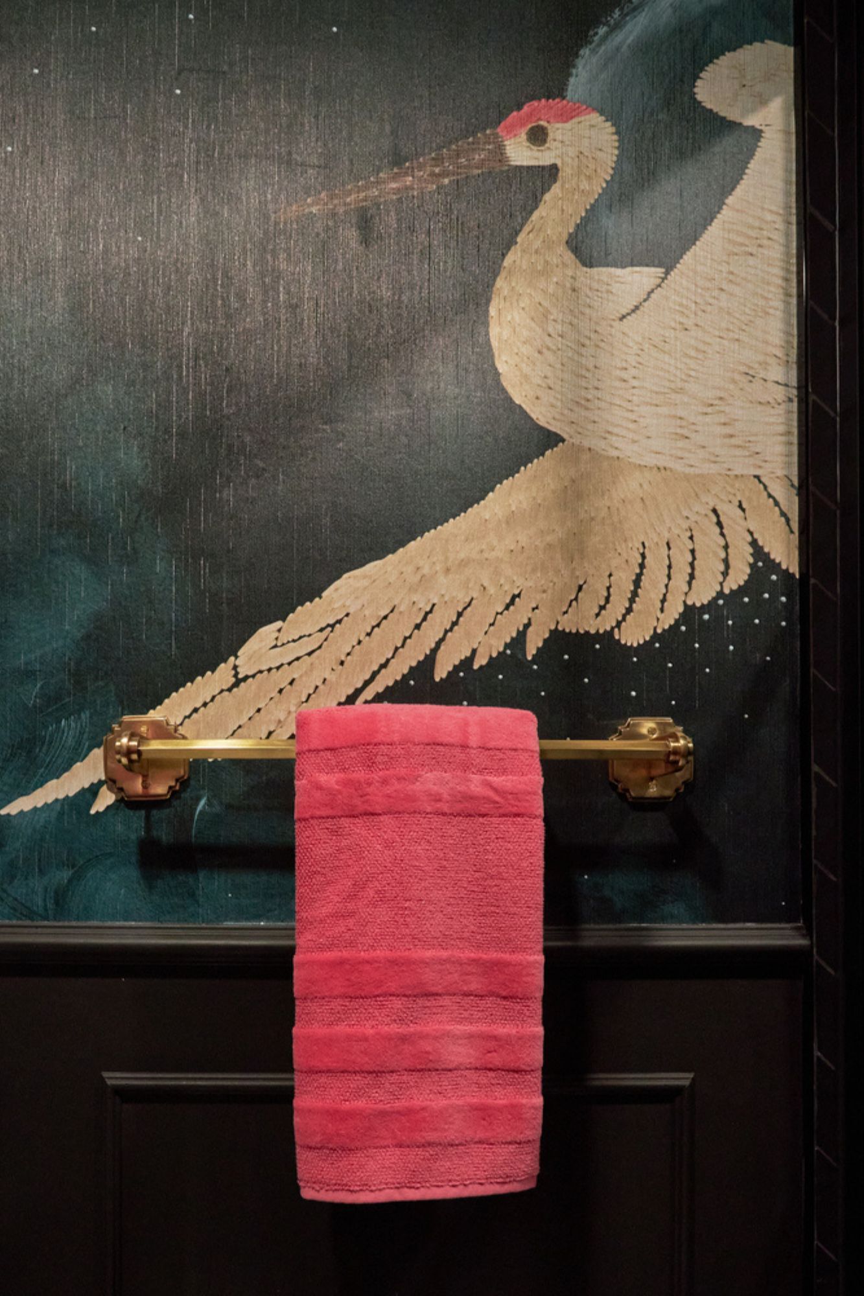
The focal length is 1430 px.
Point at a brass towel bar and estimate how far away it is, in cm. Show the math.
Pixel: (170, 757)
Edge pixels: (108, 757), (689, 757)
Size in the image = 689 − 108 = 581 px
Actual size ≈ 57.0 cm
Depth = focal length × actual size / size in the image = 1430 × 57.0 / 581 = 140.3 cm
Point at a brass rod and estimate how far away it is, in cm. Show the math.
Pixel: (290, 749)
Edge pixels: (138, 749), (667, 749)
Size in the image = 667 − 138 = 529 px
Actual size ≈ 50.0 cm
Depth = focal length × actual size / size in the image = 1430 × 50.0 / 529 = 135.2 cm
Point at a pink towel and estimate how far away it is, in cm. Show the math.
Pixel: (418, 951)
Edge pixels: (414, 1196), (418, 706)
Size in the image = √((418 − 414)² + (1196 − 706)²) = 490 px
Actual size ≈ 43.1 cm
Depth = focal length × actual size / size in the image = 1430 × 43.1 / 490 = 125.8 cm
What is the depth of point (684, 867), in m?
1.420
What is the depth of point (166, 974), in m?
1.395
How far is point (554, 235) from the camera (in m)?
1.431
